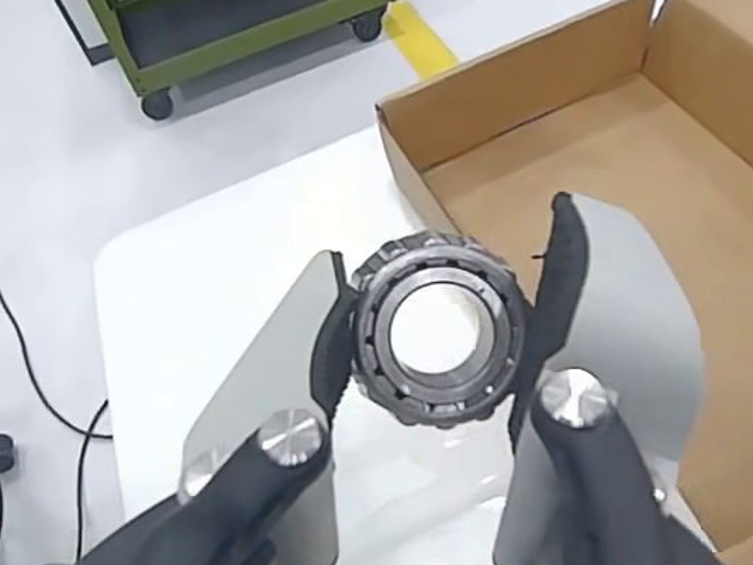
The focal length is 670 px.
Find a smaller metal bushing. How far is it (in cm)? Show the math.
Position in the image: (465, 392)
Endpoints: (436, 234), (442, 425)
Apparent span = sqrt((442 - 436)^2 + (425 - 234)^2) = 191 px
True span: about 3.3 cm
Depth = focal length * true span / apparent span = 670 * 3.3 / 191 = 11.6 cm
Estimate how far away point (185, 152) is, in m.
1.470
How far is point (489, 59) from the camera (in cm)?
43.0
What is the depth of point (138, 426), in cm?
39.6
